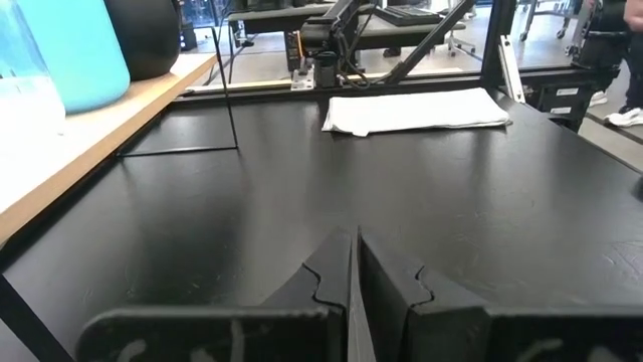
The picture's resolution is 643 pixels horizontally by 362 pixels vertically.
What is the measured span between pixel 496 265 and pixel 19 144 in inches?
14.37

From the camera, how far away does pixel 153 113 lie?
11.70 inches

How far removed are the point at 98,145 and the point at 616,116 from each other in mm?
3162

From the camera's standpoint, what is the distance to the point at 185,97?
775 millimetres

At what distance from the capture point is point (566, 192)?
1.236 feet

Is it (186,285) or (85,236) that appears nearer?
(186,285)

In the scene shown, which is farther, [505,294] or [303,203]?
[303,203]

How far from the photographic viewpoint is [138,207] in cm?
41.5

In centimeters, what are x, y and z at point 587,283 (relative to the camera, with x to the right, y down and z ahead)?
(22.4, 8.4, 27.3)

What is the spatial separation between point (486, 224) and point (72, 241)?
0.462 meters

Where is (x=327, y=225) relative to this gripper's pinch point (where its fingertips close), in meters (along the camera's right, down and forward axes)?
(-0.007, 0.027, 0.250)

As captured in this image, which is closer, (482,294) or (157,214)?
(482,294)

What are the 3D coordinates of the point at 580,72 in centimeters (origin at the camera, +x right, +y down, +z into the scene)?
(57.2, -24.8, 71.8)

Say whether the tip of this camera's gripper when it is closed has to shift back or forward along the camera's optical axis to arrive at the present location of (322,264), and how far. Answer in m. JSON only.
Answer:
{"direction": "back", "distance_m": 0.035}

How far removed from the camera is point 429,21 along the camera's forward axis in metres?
1.114

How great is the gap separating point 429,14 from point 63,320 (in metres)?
1.255

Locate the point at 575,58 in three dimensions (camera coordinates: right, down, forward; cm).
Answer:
(58.9, -29.4, 75.3)

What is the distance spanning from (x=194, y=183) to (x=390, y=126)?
1.066 feet

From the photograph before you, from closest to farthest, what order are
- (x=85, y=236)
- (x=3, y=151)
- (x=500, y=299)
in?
(x=3, y=151)
(x=500, y=299)
(x=85, y=236)

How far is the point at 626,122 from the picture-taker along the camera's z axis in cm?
226.2

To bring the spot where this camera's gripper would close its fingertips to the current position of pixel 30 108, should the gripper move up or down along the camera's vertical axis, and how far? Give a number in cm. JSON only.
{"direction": "up", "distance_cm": 6.3}

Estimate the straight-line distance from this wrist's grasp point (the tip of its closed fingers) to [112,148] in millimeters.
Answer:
212

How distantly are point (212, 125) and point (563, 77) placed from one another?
0.771 meters

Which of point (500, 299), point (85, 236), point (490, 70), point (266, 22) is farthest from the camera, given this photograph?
point (266, 22)

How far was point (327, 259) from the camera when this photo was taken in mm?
78

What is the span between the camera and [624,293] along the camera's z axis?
0.263m

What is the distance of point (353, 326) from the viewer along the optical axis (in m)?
0.256
